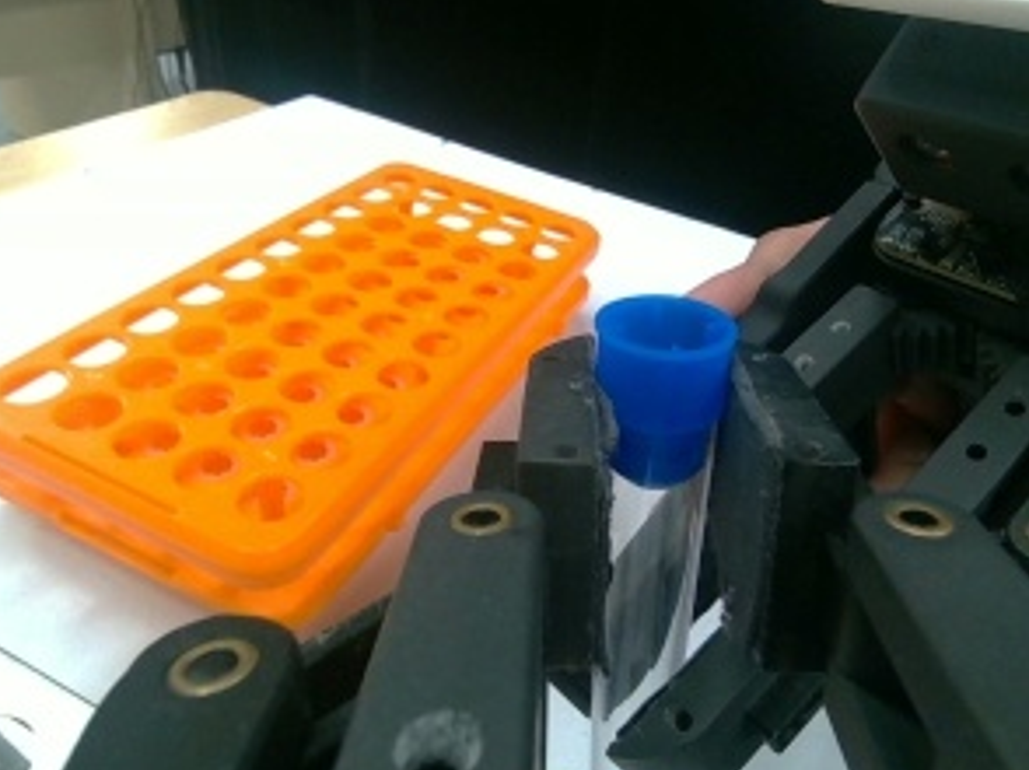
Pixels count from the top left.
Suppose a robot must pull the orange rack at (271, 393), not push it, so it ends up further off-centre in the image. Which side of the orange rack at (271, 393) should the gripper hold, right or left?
Left

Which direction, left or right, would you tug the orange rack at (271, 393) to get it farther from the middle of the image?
Left

